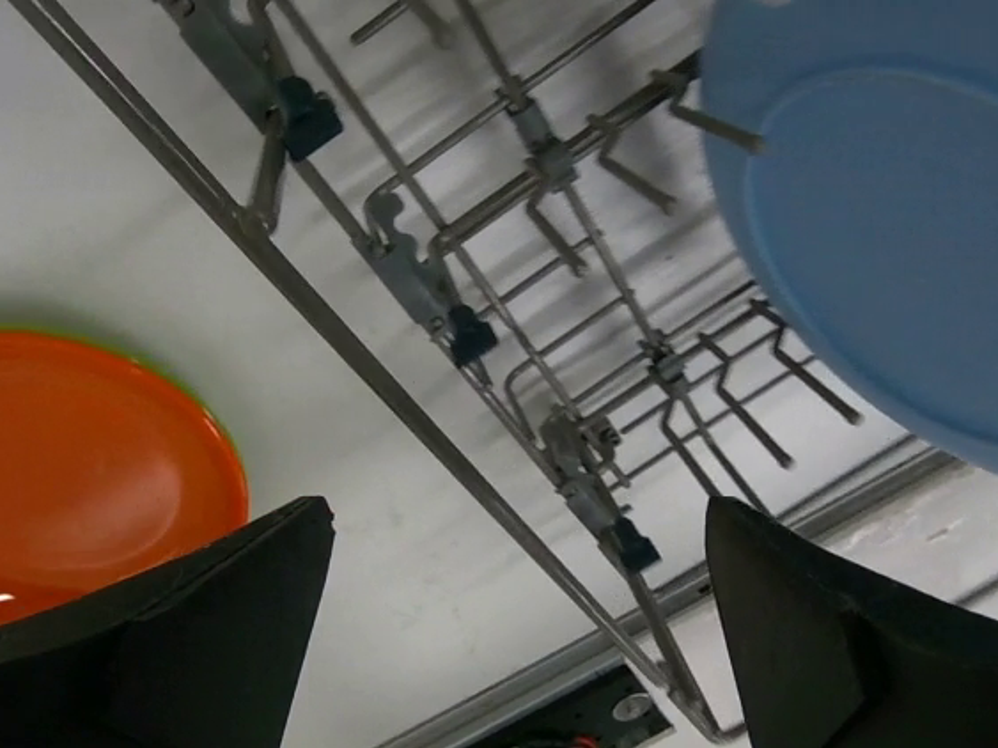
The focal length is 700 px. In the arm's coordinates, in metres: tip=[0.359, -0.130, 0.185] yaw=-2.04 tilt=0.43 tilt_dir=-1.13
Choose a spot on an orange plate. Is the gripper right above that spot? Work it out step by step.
Orange plate: pixel (75, 461)
Spot straight below the gripper: (416, 273)
Error right in the image ≈ -0.146 m
Error up in the image ≈ -0.062 m
Image right, in the arm's axes = (cos(yaw), sin(yaw)) = (cos(-2.04), sin(-2.04)) = (-0.452, -0.892)
Image up, in the arm's axes = (-sin(yaw), cos(yaw)) = (0.892, -0.452)
Move = error right · image right + error up · image up = -0.146 · (-0.452, -0.892) + (-0.062) · (0.892, -0.452) = (0.011, 0.158) m
Target = tip + move = (0.359, -0.130) + (0.011, 0.158) = (0.370, 0.028) m
Length of the move = √(0.011² + 0.158²) = 0.158 m
Lined up (within 0.02 m)? 0.158 ≥ 0.02, so no
